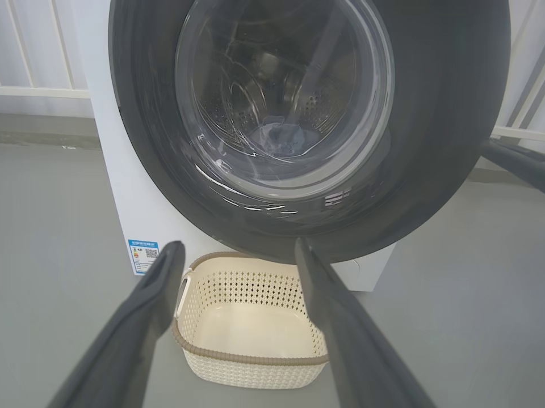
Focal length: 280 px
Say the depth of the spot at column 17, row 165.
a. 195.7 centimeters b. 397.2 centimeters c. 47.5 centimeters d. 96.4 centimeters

d

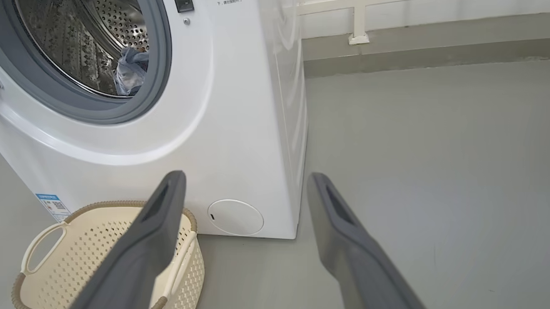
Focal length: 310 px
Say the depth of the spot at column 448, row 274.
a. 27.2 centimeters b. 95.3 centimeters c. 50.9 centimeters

c

